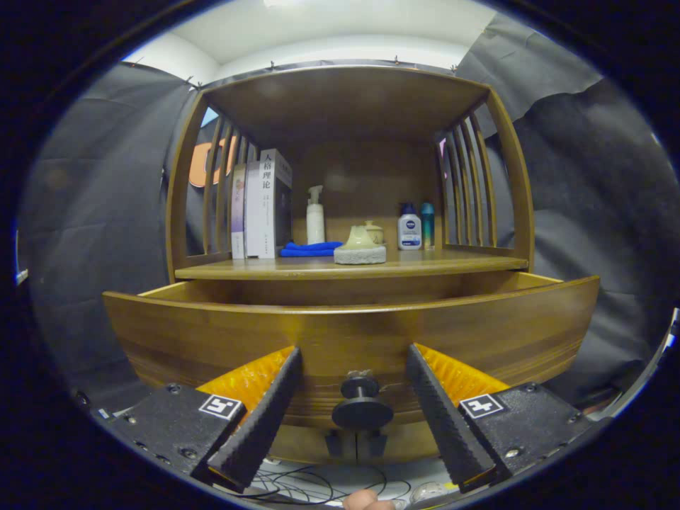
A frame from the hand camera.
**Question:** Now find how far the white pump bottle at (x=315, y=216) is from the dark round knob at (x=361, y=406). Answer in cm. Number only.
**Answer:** 49.9

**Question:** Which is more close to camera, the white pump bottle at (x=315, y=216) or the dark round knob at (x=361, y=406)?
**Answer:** dark round knob

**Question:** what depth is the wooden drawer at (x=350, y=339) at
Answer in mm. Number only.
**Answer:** 140

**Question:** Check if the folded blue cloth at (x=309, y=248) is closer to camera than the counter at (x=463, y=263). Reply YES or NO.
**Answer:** NO

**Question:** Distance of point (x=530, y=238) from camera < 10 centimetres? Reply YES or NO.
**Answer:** NO

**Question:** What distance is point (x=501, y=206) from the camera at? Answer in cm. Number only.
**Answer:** 75.0

